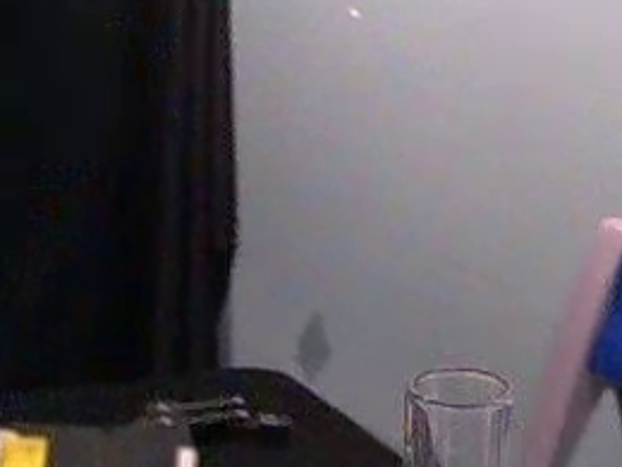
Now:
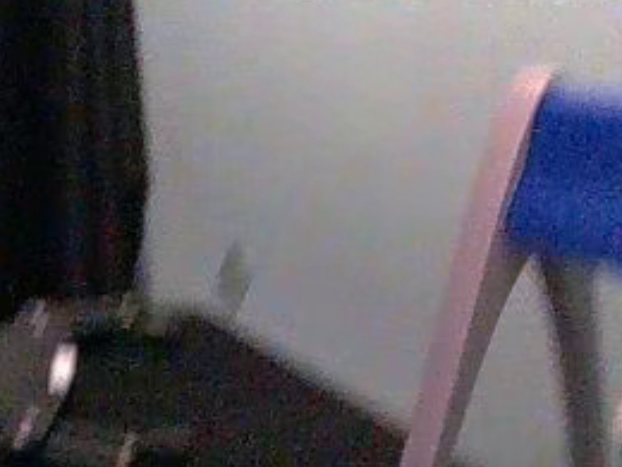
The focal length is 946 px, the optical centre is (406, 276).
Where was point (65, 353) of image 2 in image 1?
[188, 451]
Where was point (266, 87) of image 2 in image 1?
[354, 177]
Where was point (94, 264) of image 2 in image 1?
[178, 325]
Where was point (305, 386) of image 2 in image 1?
[378, 462]
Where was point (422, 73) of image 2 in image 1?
[506, 184]
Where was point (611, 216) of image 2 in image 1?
out of view
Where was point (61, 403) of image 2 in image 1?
out of view
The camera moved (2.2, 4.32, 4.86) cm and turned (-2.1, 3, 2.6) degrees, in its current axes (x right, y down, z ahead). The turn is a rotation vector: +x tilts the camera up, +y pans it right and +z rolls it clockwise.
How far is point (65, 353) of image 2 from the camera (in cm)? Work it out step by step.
Same point in image 1: (188, 451)
Lens distortion: small
Corrected for the turn = (188, 451) rotated by (2.1, -3, -2.6) degrees = (144, 428)
Disparity in x = 144 - 65 = 79 px
Pixels from centre = 144 - 406 = -262 px
Depth = (focal length * move right - pixels from centre * move ahead) / disparity = (946 * 2.2 - (-262) * 4.86) / 79 = (2081.2 - (-1273.32)) / 79 = 3354.52 / 79 = 42.5 cm
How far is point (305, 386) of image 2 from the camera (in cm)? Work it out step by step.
Same point in image 1: (378, 462)
Lens distortion: small
Corrected for the turn = (378, 462) rotated by (2.1, -3, -2.6) degrees = (336, 429)
Disparity in y = 429 - 386 = 43 px
Pixels from centre = 429 - 276 = 153 px
Depth = (focal length * move down - pixels from centre * move ahead) / disparity = (946 * 4.32 - 153 * 4.86) / 43 = (4086.72 - 743.58) / 43 = 3343.14 / 43 = 77.7 cm
